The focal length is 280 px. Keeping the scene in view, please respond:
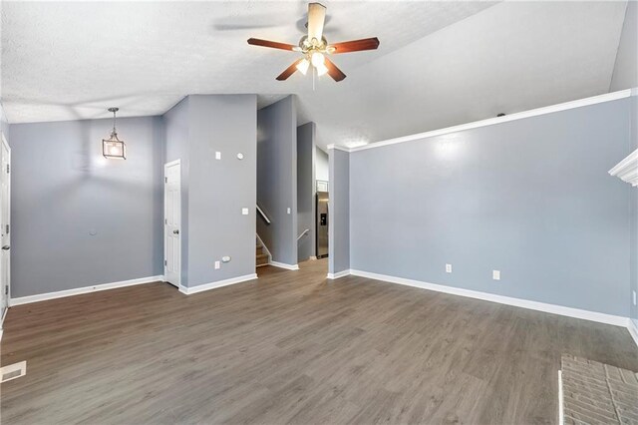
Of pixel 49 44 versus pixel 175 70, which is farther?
pixel 175 70

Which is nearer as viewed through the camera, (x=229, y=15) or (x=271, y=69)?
(x=229, y=15)

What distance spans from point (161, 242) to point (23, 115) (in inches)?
99.8

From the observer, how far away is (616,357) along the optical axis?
2.36 m

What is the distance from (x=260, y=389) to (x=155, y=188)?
431 cm

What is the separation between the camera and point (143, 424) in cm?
165

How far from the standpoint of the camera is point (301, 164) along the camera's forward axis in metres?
7.54

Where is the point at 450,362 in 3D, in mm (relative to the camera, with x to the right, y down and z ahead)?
(1093, 1251, 2303)

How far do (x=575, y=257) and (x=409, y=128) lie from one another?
4282 millimetres

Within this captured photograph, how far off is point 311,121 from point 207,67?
13.4ft

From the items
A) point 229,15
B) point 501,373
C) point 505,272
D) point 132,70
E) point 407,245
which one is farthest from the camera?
point 407,245

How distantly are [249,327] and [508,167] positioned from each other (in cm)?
381

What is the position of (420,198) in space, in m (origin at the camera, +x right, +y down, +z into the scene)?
(1.64, -0.23, 4.47)

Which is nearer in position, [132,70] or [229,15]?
[229,15]

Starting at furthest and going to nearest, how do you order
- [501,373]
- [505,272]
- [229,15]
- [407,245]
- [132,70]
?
[407,245]
[505,272]
[132,70]
[229,15]
[501,373]

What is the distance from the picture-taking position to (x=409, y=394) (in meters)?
1.91

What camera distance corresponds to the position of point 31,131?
12.8 ft

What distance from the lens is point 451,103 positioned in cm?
548

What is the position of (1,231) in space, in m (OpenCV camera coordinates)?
(-3.49, 0.21, 3.04)

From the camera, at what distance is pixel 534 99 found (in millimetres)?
4969

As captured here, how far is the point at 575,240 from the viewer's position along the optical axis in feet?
10.5

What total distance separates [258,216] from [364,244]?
2.89 meters

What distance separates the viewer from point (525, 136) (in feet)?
11.5
